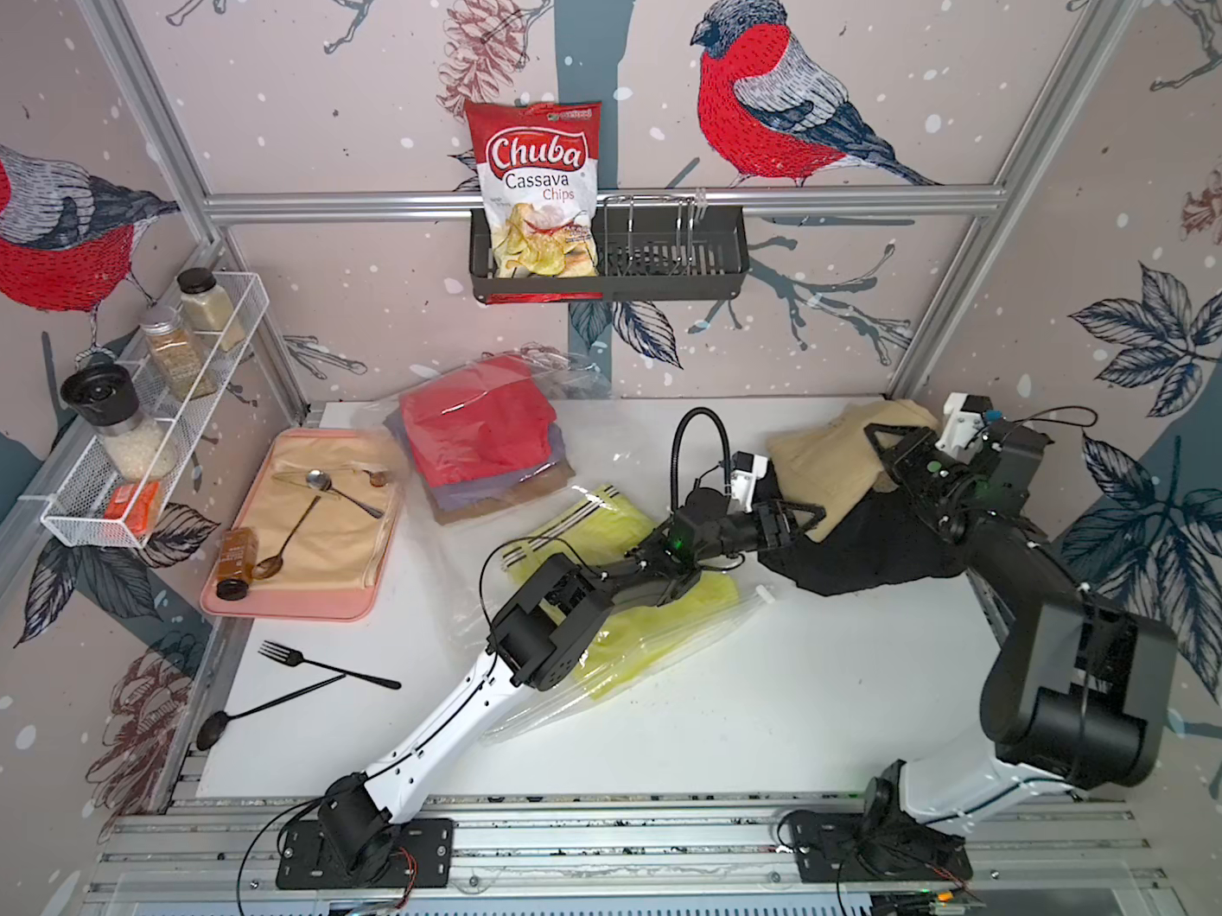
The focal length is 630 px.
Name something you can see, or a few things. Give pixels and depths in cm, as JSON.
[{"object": "black trousers", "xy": [880, 543], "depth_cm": 95.6}, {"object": "pink tray", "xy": [314, 538], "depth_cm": 103.3}, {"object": "Chuba cassava chips bag", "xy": [539, 186], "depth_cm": 83.8}, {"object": "metal spoon on tray", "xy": [324, 484], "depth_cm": 109.5}, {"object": "red folded garment", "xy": [486, 418], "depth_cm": 107.6}, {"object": "black wire basket", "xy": [652, 248], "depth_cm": 109.4}]
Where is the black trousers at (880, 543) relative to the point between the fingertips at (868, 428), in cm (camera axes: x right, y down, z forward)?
4.8, 17.2, 6.4
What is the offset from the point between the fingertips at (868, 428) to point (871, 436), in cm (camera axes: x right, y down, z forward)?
-0.7, 1.3, -2.1
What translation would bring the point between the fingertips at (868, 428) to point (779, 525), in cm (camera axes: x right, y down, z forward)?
-13.2, 13.7, -1.8
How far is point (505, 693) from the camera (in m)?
0.67
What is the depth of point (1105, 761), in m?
0.45
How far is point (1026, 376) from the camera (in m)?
0.93
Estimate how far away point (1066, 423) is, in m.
0.72
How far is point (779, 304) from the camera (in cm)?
114.1
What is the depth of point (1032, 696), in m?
0.47
